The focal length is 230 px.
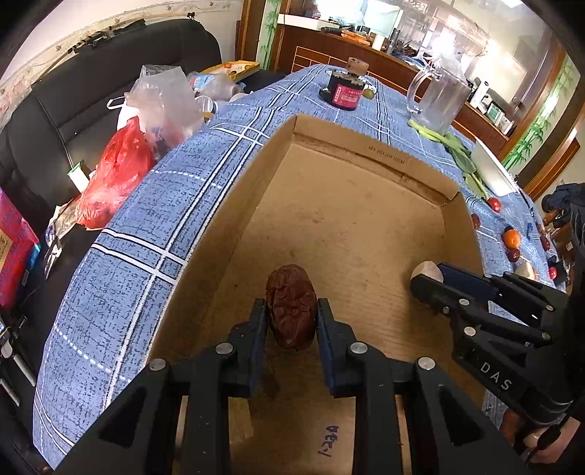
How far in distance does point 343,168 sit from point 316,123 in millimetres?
55

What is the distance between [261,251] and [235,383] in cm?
10.0

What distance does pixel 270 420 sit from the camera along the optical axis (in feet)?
0.32

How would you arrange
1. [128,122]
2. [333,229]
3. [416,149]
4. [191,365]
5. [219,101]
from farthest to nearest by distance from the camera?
[219,101] → [128,122] → [416,149] → [333,229] → [191,365]

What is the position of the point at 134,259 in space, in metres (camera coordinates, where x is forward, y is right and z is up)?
(0.122, -0.103, -0.009)

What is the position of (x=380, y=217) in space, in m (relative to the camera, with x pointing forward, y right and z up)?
(0.193, 0.081, 0.026)

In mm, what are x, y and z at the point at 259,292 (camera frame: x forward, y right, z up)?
(139, -20, -30)

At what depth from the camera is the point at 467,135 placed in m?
0.68

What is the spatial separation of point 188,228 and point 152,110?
1.736ft

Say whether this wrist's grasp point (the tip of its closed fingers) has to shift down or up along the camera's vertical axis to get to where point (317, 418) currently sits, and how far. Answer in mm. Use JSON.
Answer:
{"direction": "down", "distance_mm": 67}

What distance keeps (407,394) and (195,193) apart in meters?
0.18

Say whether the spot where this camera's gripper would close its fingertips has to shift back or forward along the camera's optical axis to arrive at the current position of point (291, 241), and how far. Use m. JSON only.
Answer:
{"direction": "forward", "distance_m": 0.032}

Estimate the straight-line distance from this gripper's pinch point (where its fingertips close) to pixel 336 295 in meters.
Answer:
0.04

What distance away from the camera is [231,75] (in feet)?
2.51

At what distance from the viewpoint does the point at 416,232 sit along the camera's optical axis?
0.20 meters

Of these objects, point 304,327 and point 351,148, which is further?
point 351,148

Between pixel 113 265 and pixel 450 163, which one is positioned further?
pixel 450 163

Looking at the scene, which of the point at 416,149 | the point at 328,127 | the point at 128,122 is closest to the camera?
the point at 328,127

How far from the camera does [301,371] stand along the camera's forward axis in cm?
11.7

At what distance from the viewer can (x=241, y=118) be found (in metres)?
0.23

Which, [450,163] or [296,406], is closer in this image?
[296,406]

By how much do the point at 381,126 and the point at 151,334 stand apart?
0.39m

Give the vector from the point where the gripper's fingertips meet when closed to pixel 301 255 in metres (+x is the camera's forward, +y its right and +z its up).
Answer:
(0.027, 0.007, 0.028)

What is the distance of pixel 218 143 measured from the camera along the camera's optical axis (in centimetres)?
19.6

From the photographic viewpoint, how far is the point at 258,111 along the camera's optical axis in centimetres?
23.6

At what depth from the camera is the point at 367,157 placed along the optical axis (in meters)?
0.22

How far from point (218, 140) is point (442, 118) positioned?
0.41 m
